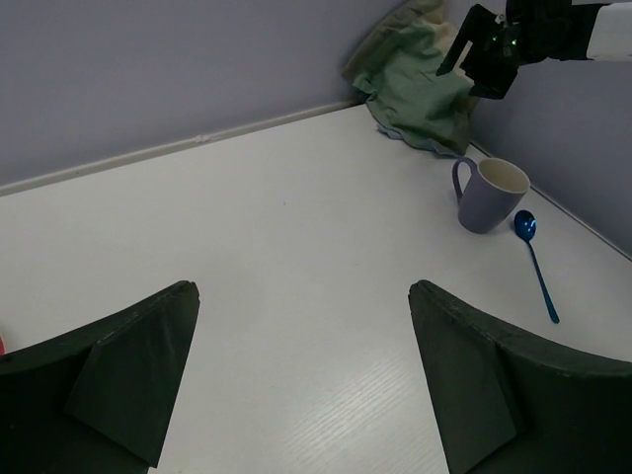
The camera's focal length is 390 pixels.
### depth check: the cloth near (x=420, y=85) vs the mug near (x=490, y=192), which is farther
the cloth

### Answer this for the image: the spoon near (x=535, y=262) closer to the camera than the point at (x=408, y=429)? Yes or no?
no

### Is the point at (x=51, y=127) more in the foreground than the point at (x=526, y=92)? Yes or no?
yes

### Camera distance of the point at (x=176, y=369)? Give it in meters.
0.126 metres

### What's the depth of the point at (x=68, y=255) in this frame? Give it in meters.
0.495 metres

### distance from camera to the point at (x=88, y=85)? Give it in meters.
0.552 metres

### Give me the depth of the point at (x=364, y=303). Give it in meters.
0.508 metres

